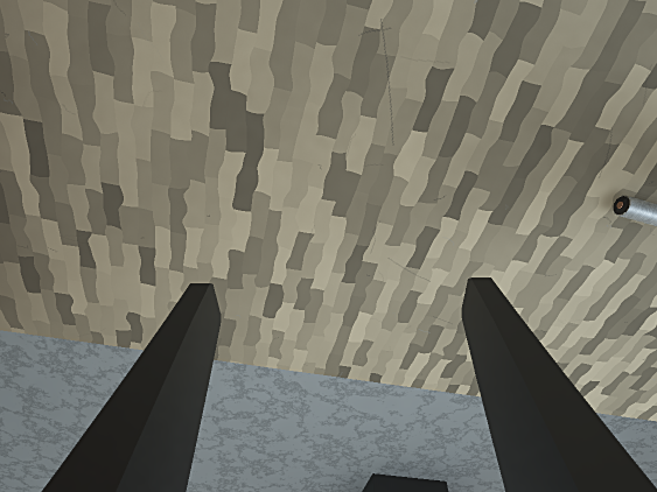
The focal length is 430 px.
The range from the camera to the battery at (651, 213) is 28.4 cm.
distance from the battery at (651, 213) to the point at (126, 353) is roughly 154.1 cm
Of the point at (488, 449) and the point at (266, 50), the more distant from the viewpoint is the point at (488, 449).
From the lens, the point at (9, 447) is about 185.0 cm away.
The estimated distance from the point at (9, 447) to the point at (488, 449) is 201.1 cm.
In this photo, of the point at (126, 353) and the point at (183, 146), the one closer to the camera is the point at (183, 146).
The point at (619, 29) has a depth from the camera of 22.8 cm.
